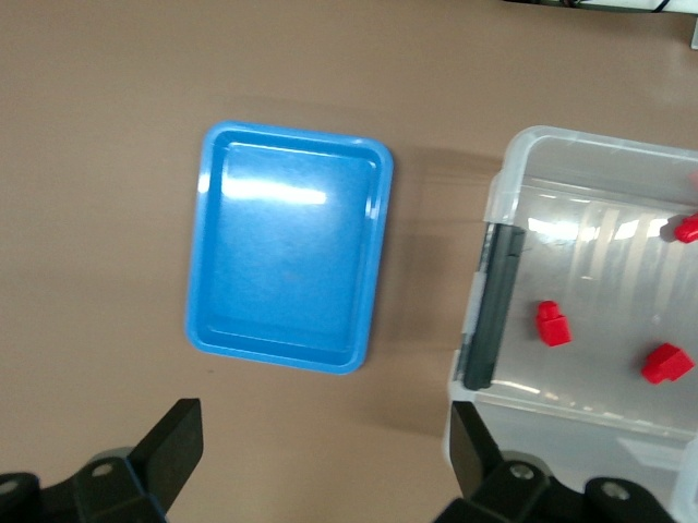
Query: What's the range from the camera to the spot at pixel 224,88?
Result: approximately 0.60 m
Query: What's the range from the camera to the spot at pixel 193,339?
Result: approximately 0.62 m
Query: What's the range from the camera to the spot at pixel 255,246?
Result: approximately 0.62 m
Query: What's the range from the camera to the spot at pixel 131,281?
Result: approximately 0.64 m
